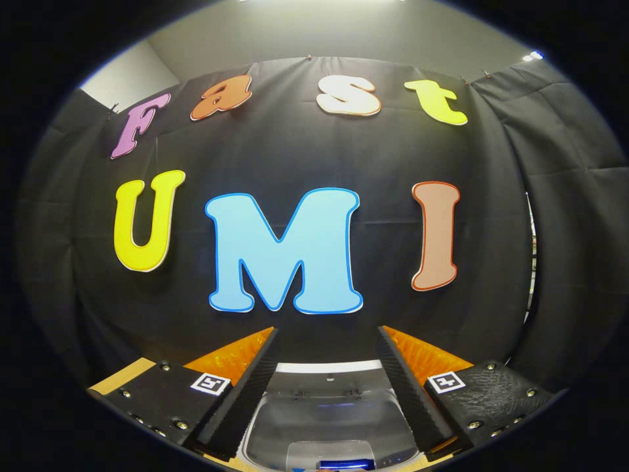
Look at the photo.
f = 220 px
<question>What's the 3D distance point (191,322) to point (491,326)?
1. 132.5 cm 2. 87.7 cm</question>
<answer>2. 87.7 cm</answer>
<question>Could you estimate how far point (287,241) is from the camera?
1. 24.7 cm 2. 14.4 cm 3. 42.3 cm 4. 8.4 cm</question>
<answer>3. 42.3 cm</answer>
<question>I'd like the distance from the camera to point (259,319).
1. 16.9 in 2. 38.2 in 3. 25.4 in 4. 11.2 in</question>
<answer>1. 16.9 in</answer>
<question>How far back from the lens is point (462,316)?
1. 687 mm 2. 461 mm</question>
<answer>2. 461 mm</answer>
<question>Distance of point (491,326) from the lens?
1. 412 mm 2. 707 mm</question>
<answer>1. 412 mm</answer>
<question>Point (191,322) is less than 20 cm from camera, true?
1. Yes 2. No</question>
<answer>2. No</answer>
